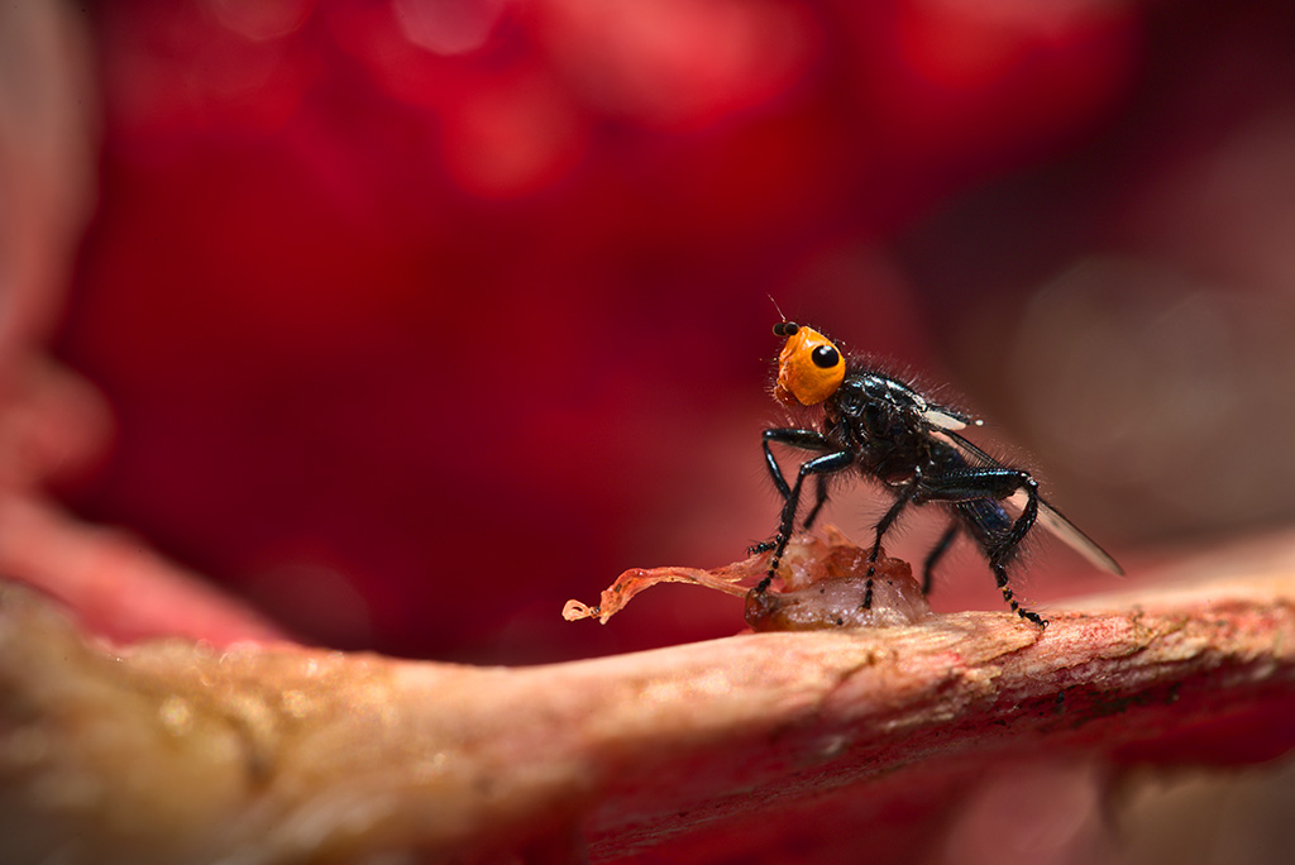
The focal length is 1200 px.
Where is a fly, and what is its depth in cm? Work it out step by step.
Pixel: (903, 464)
Edges: (775, 386), (1121, 573)
Size in pixels = sqrt((1121 - 775)^2 + (573 - 386)^2) = 393 px
Physical size: about 1.1 cm
Depth = focal length * physical size / size in pixels = 1200 * 1.1 / 393 = 3.4 cm
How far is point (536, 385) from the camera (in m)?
0.04
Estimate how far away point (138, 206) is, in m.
0.04
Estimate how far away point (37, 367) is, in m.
0.04
